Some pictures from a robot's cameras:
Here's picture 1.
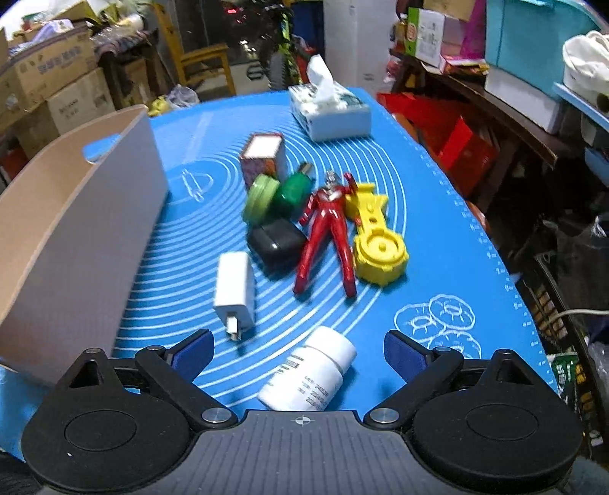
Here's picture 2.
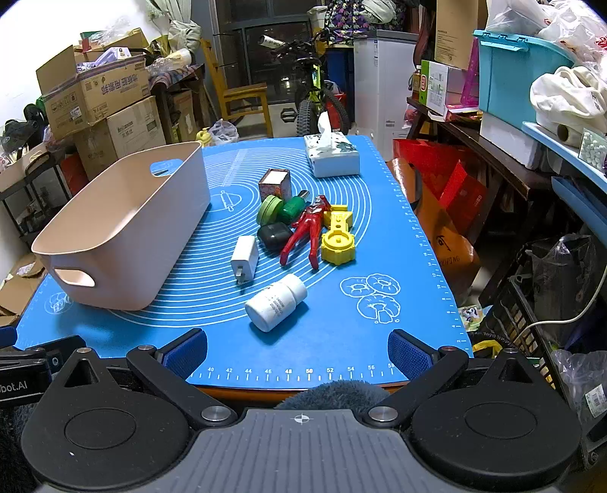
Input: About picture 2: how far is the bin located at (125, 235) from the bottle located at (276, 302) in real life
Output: Just about 17.5 centimetres.
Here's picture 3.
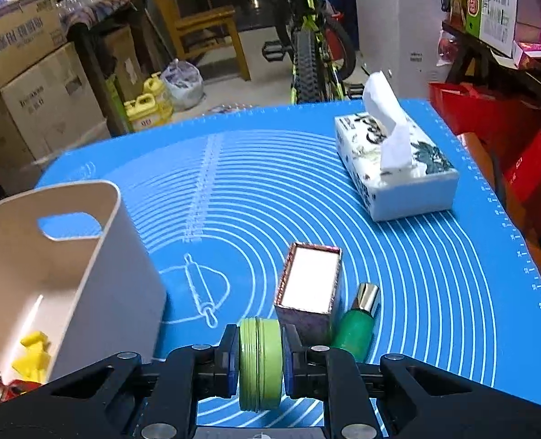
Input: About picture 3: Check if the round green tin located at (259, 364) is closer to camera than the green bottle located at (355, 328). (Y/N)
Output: Y
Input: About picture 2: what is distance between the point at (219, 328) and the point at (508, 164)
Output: ~76.6 centimetres
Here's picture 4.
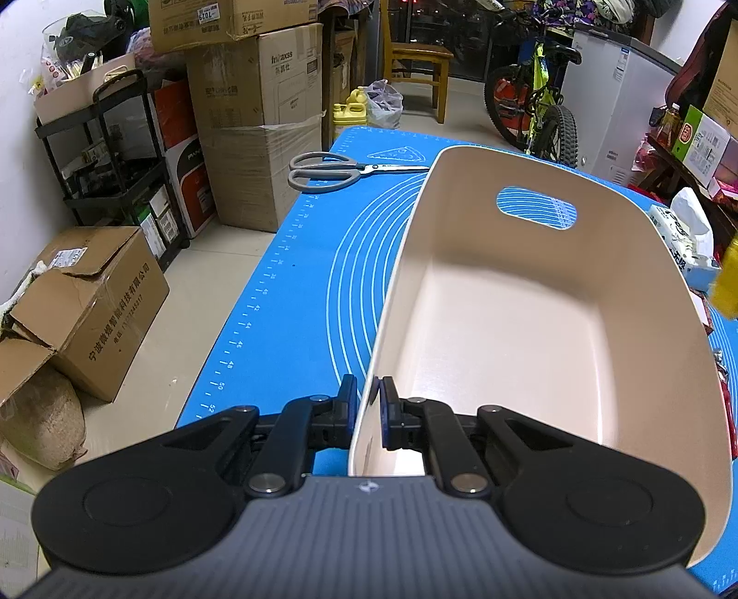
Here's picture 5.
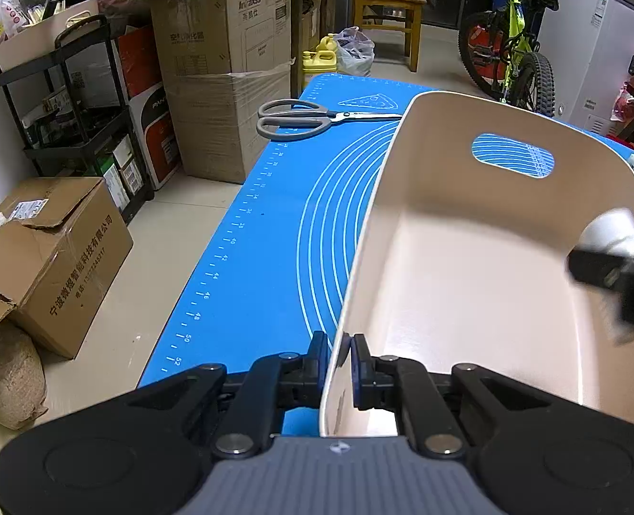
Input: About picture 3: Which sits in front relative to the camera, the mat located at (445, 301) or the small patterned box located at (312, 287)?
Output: The small patterned box, I think.
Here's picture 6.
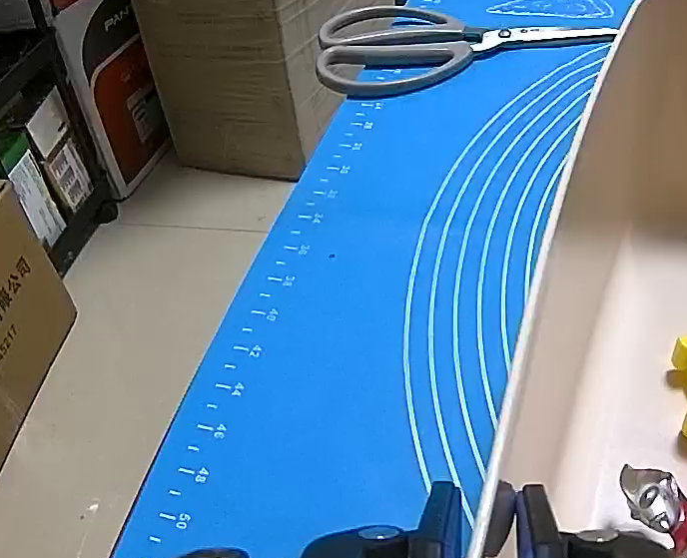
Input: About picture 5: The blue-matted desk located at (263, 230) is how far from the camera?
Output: Approximately 31.7 centimetres.
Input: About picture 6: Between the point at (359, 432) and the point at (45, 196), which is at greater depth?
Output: The point at (45, 196).
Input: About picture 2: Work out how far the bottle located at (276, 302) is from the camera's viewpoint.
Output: It's about 27.7 centimetres away.
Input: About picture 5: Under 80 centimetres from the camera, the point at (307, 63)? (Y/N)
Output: N
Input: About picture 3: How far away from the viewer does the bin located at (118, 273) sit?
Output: It's 19.9 centimetres away.
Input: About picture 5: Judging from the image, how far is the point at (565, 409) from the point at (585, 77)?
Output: That's roughly 159.3 centimetres.
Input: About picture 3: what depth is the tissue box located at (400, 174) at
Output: Estimated at 28.8 centimetres.
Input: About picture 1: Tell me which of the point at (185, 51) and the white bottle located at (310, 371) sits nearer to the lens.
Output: Closer: the white bottle located at (310, 371)
